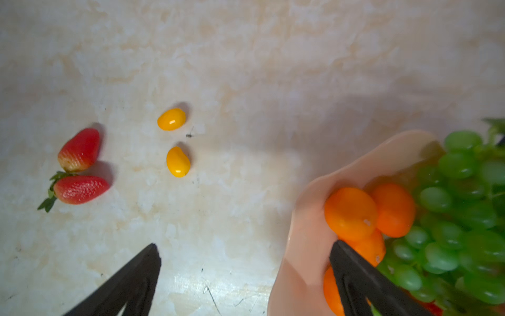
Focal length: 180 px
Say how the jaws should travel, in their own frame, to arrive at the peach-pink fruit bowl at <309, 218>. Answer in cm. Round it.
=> right: 6 / down: 4 / forward: 6
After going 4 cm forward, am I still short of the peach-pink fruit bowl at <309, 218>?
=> yes
